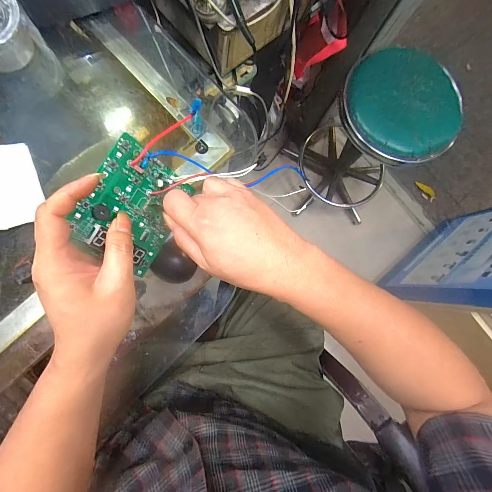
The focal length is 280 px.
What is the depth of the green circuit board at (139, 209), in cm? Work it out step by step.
Edges: (140, 143), (77, 243)
Physical size ≈ 11.5 cm
Apparent size = √((140 - 77)² + (243 - 143)²) = 118 px
Depth = focal length × physical size / apparent size = 280 × 11.5 / 118 = 27.3 cm
